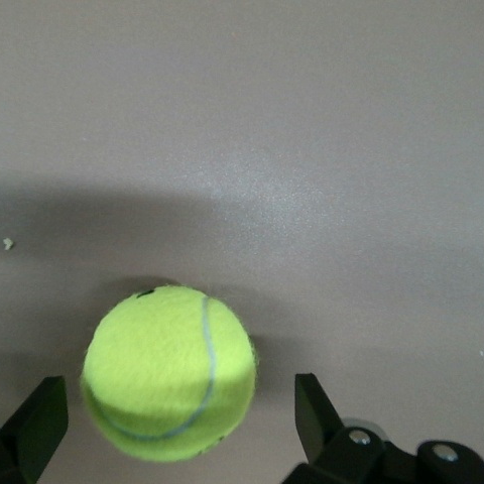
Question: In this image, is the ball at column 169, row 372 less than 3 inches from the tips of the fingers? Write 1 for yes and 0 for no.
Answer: 1

